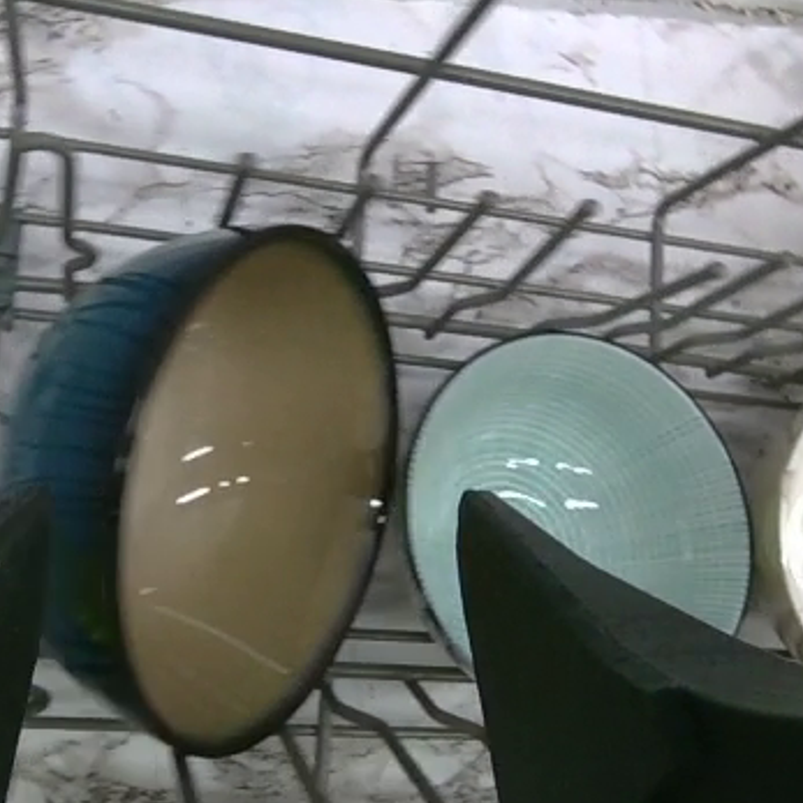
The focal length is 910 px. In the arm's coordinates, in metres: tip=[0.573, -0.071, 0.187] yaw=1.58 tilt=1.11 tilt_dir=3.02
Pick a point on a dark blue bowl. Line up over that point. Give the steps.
Dark blue bowl: pixel (156, 362)
Spot straight below the gripper: (155, 553)
Offset right in the picture: about -0.016 m
Offset up in the picture: about 0.027 m
Picture right, in the arm's axes = (cos(yaw), sin(yaw)) = (cos(1.58), sin(1.58)) = (-0.009, 1.000)
Picture up, in the arm's axes = (-sin(yaw), cos(yaw)) = (-1.000, -0.009)
Move = offset right * picture right + offset up * picture up = -0.016 * (-0.009, 1.000) + 0.027 * (-1.000, -0.009) = (-0.027, -0.016) m
Goal = tip + move = (0.573, -0.071) + (-0.027, -0.016) = (0.546, -0.087) m
Distance to move = sqrt((-0.027)^2 + (-0.016)^2) = 0.031 m
Lined up before moving (within 0.02 m)? 0.031 >= 0.02, so no
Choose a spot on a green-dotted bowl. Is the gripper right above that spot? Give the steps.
Green-dotted bowl: pixel (568, 424)
Spot straight below the gripper: (155, 553)
Offset right in the picture: about 0.125 m
Offset up in the picture: about 0.039 m
Picture right, in the arm's axes = (cos(yaw), sin(yaw)) = (cos(1.58), sin(1.58)) = (-0.009, 1.000)
Picture up, in the arm's axes = (-sin(yaw), cos(yaw)) = (-1.000, -0.009)
Move = offset right * picture right + offset up * picture up = 0.125 * (-0.009, 1.000) + 0.039 * (-1.000, -0.009) = (-0.040, 0.125) m
Goal = tip + move = (0.573, -0.071) + (-0.040, 0.125) = (0.533, 0.054) m
Distance to move = sqrt((-0.040)^2 + 0.125^2) = 0.131 m
Lined up (within 0.02 m)? 0.131 >= 0.02, so no
